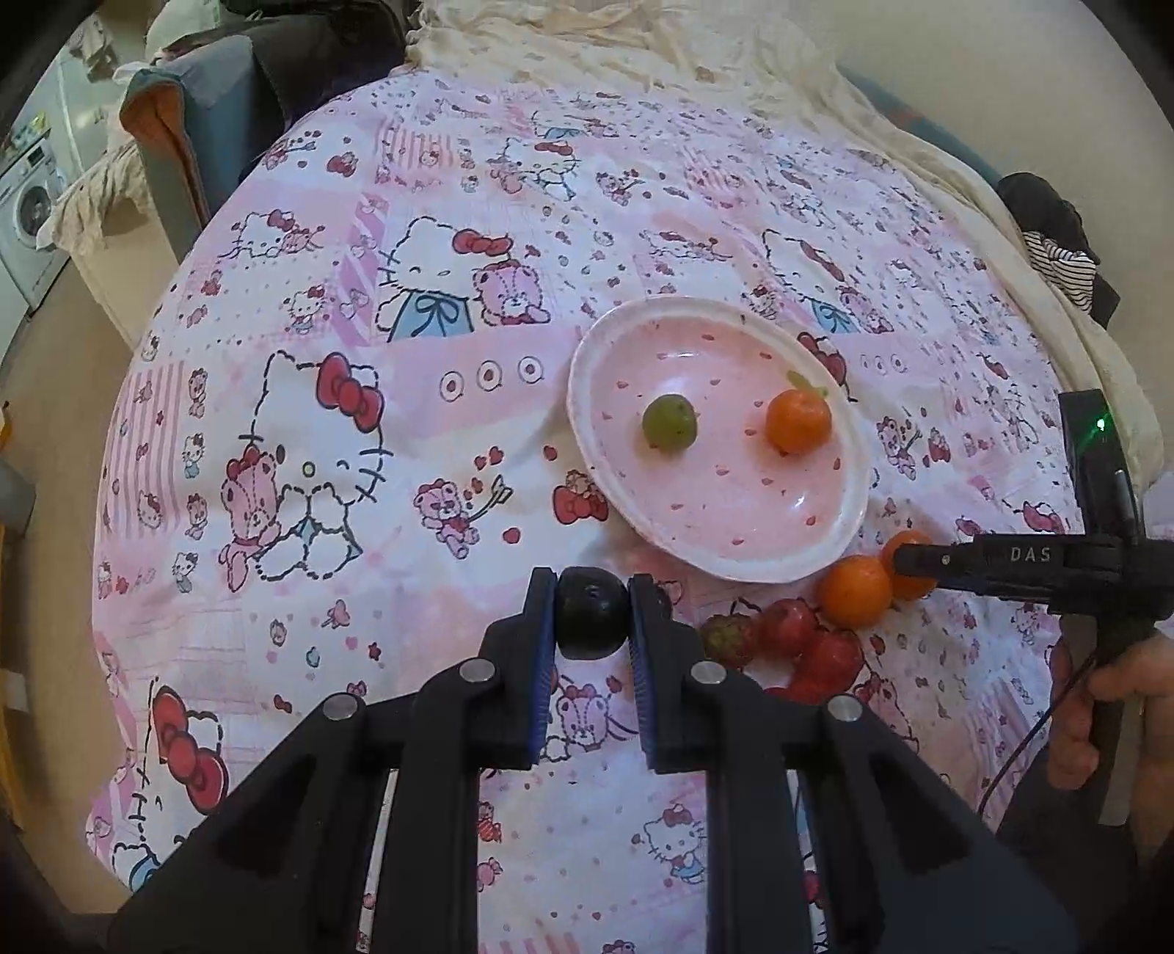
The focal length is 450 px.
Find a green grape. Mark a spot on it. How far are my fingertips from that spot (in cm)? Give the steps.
Where the fingertips would meet: at (589, 589), depth ≈ 13.1 cm
Green grape: at (670, 423), depth ≈ 24.2 cm
Forward = object depth - fingertip depth = 24.2 - 13.1 = 11.1 cm
Right of the fingertips ≈ 4.4 cm
Down from the fingertips ≈ -6.1 cm
Total distance = √(forward² + right² + down²) = √(11.1² + 4.4² + (-6.1)²) = 13.4 cm
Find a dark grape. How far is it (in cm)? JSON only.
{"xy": [591, 613], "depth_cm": 10.8}
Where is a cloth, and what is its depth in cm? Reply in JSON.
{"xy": [367, 514], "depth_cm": 19.9}
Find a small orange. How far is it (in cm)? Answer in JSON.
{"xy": [798, 420], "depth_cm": 25.4}
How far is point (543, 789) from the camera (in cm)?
15.5
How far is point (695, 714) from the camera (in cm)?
7.1
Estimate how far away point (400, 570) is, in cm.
18.0
